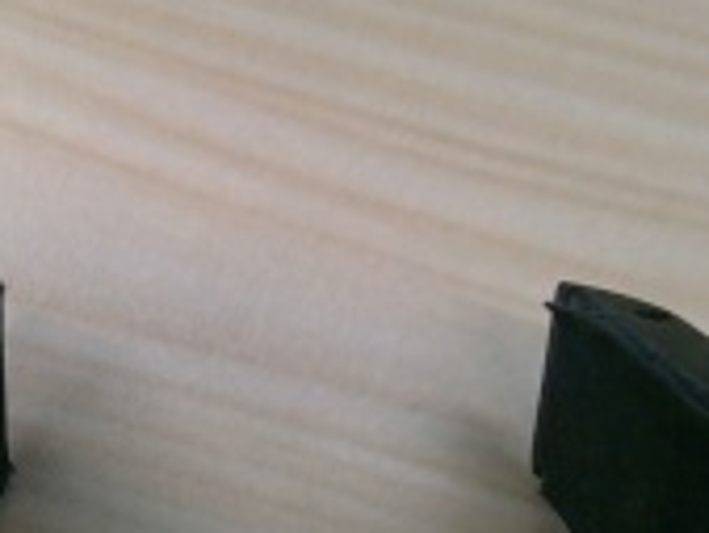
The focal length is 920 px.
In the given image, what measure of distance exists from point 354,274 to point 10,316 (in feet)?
0.147

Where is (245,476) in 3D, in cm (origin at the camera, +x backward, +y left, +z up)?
(-10.5, 1.3, -2.4)

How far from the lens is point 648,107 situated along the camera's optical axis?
14.5 centimetres

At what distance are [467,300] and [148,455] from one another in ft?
0.150

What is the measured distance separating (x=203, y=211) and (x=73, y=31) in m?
0.039

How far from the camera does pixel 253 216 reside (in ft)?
0.405

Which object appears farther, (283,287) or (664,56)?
(664,56)

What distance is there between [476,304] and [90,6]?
0.074 metres

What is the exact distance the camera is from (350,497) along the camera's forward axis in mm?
106

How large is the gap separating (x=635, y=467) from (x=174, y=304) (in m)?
0.058

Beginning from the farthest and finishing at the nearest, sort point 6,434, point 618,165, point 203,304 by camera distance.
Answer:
point 618,165
point 203,304
point 6,434

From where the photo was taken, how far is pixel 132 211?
12.0 centimetres

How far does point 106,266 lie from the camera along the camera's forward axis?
0.116 metres

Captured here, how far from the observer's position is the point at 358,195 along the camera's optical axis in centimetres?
12.8

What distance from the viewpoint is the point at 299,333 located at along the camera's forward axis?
116 millimetres

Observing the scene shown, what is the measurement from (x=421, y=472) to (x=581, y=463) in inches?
1.01

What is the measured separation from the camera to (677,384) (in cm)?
7.5

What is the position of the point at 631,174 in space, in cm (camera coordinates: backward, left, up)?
(-13.8, -3.8, 1.3)

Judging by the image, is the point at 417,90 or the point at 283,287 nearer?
the point at 283,287

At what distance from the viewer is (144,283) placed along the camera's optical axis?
11.5 cm

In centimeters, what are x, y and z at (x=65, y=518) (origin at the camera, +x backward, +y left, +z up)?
(-9.8, 3.2, -2.8)

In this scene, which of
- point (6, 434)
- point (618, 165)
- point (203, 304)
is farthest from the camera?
point (618, 165)

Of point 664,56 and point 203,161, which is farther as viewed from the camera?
point 664,56
